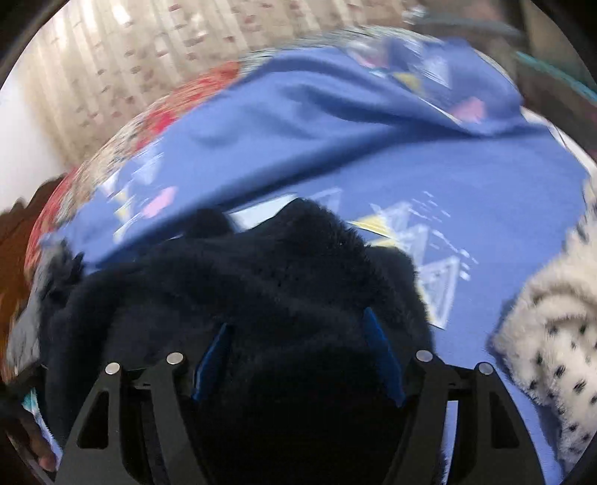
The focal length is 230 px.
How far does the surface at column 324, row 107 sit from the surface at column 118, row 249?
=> 0.391 m
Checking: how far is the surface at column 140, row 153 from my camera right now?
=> 0.316 m
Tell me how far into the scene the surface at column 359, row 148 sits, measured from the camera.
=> 0.261 m
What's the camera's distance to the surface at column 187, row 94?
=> 0.369 m
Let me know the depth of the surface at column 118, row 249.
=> 0.302 m
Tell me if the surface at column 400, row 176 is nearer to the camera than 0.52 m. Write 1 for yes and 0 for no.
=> 1
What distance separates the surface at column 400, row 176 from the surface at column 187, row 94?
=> 0.465 m
